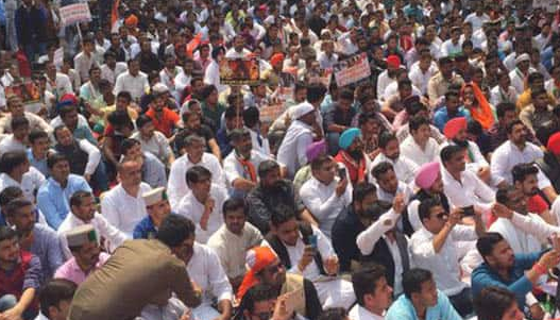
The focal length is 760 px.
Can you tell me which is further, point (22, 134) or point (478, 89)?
point (478, 89)

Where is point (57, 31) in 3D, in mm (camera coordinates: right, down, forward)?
(-4028, -2333, 13960)

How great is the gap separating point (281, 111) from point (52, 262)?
3.74 m

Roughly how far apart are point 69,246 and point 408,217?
2584 mm

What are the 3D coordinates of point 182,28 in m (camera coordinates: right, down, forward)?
(-1.87, -2.52, 14.62)

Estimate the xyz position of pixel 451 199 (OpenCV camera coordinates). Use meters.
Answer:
(1.48, 0.34, 6.52)

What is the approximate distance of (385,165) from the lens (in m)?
6.18

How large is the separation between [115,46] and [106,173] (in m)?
4.64

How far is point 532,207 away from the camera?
19.8 ft

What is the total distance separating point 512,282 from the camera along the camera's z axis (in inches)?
183

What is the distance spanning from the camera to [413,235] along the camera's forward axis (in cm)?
537

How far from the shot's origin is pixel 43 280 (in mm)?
5096

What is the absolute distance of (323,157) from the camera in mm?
6335

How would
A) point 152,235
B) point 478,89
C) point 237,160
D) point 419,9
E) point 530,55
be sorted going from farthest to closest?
point 419,9 → point 530,55 → point 478,89 → point 237,160 → point 152,235

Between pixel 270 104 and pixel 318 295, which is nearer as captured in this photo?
pixel 318 295

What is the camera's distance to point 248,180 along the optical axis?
279 inches

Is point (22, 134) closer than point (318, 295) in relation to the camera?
No

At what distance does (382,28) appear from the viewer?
49.2 feet

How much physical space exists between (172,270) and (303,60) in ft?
26.5

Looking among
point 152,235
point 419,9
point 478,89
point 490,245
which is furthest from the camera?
point 419,9

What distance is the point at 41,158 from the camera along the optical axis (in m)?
7.17

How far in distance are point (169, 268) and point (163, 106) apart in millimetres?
4786

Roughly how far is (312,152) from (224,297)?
2546mm
